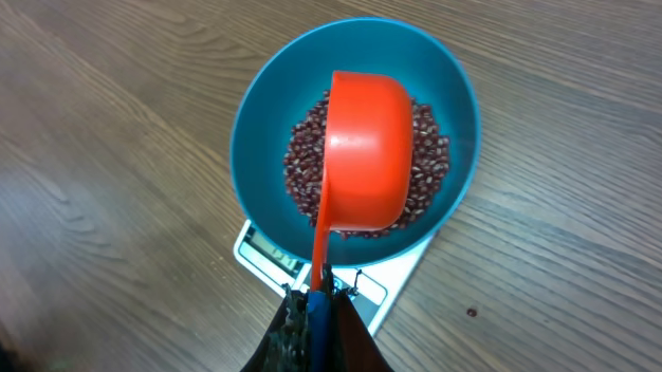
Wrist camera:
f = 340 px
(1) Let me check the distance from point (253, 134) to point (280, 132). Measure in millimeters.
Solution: About 30 millimeters.
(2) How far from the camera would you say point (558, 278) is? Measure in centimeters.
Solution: Roughly 25.6 centimeters from the viewpoint.
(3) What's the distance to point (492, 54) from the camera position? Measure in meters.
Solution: It's 0.301 meters away.
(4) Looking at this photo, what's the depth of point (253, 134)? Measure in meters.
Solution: Approximately 0.265 meters.
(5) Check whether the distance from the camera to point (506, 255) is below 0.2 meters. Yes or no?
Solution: No.
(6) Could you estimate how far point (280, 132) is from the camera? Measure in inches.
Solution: It's about 11.3 inches away.
